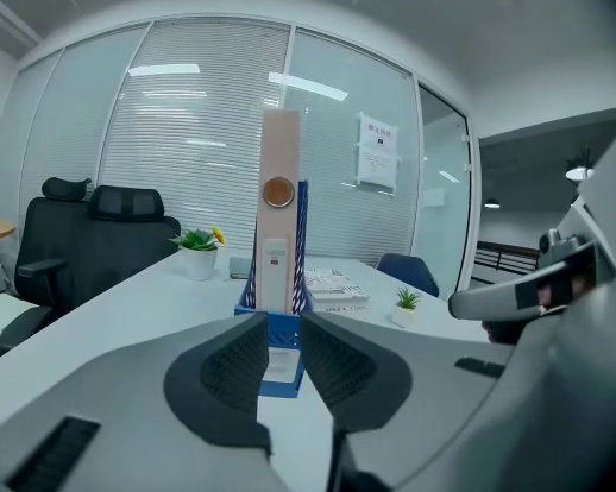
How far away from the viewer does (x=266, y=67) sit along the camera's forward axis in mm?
762

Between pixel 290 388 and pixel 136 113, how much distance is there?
1.392 meters

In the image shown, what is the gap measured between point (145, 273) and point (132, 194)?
0.502m

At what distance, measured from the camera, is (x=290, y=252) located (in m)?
0.171

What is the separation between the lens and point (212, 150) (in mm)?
782

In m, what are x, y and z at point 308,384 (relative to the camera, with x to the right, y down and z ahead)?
(0.006, 0.190, 0.218)

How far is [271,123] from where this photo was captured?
14.5 centimetres

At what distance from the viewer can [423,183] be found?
1309 millimetres

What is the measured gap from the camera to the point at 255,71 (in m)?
0.749

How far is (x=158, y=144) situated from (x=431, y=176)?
1.975m

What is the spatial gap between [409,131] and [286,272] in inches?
61.22

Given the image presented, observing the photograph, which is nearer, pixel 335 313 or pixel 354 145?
pixel 335 313

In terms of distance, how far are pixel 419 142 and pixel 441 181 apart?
0.450 metres

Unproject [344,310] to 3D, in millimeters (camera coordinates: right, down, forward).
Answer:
(93, 165, 450)

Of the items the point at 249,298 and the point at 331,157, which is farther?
the point at 331,157

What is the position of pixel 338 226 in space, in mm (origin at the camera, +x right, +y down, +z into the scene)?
(185, -117, 1084)

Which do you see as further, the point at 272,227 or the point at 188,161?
the point at 188,161

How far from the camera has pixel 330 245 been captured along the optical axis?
1.088m

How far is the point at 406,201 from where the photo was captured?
1.225 metres

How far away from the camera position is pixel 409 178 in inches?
47.49

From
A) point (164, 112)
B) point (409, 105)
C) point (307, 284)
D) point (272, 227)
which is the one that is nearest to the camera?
point (272, 227)

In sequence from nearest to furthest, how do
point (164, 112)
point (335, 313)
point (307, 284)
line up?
point (335, 313) < point (307, 284) < point (164, 112)

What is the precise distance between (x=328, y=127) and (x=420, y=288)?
3.629ft
